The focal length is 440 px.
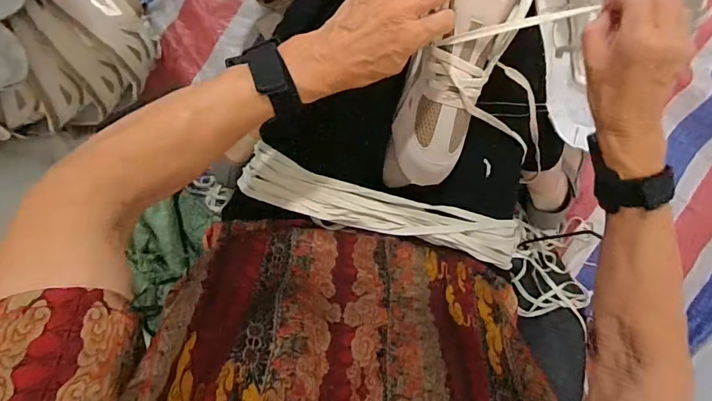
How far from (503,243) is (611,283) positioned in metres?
0.131

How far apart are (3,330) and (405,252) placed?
29.3 cm

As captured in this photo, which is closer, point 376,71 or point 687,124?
point 376,71

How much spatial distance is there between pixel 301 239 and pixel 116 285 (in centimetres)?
16.6

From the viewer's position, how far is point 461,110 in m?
0.404

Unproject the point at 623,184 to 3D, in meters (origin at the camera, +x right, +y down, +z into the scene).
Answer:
(0.210, -0.013, 0.332)

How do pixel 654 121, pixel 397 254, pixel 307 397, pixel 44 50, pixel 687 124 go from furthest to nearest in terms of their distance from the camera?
pixel 687 124
pixel 44 50
pixel 397 254
pixel 654 121
pixel 307 397

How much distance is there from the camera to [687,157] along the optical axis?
2.478 ft

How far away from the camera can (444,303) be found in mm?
377

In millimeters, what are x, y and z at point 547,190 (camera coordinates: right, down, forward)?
(293, -16, 651)

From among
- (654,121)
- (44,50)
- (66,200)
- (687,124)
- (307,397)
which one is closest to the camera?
(307,397)

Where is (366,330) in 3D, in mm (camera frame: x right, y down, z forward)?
(8, 88, 305)

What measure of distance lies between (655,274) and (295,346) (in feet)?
0.897

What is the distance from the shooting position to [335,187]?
45.1 centimetres

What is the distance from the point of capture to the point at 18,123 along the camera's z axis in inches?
23.45

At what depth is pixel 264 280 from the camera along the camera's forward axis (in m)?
0.351

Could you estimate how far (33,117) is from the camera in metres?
0.596

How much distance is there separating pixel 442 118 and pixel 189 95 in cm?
21.8

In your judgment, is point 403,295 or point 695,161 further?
point 695,161

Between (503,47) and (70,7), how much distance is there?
510mm

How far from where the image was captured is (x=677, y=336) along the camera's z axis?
0.327 m

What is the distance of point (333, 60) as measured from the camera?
33.9 cm
